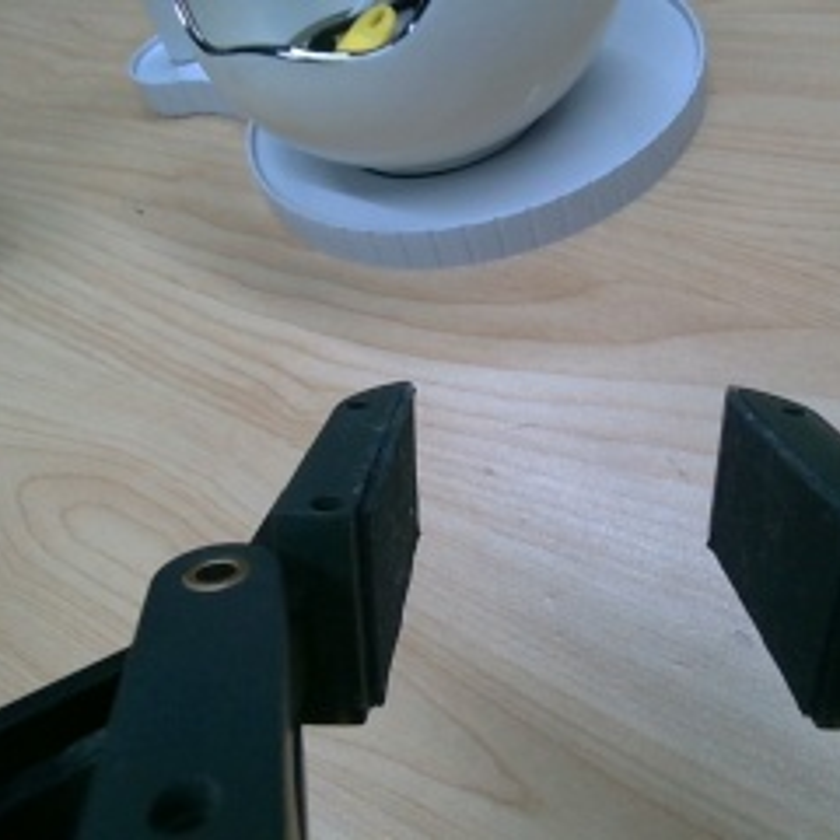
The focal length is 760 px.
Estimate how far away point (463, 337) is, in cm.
22.1
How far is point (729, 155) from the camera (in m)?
0.244
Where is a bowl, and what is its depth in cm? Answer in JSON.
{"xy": [400, 85], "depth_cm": 19.2}
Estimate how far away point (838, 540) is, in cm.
7.4
